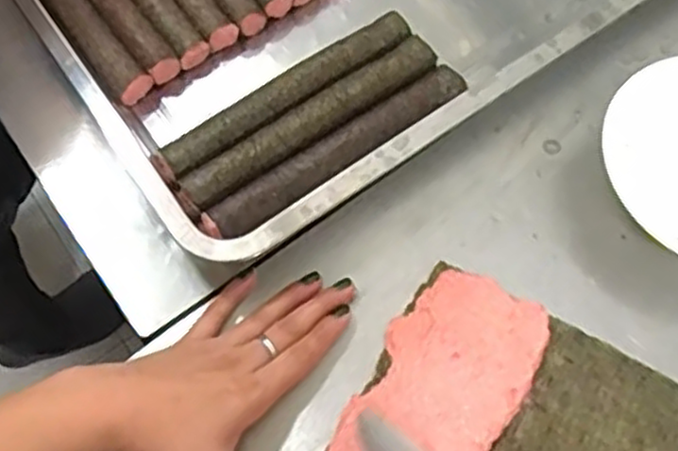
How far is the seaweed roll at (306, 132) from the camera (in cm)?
51.4
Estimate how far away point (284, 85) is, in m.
0.516
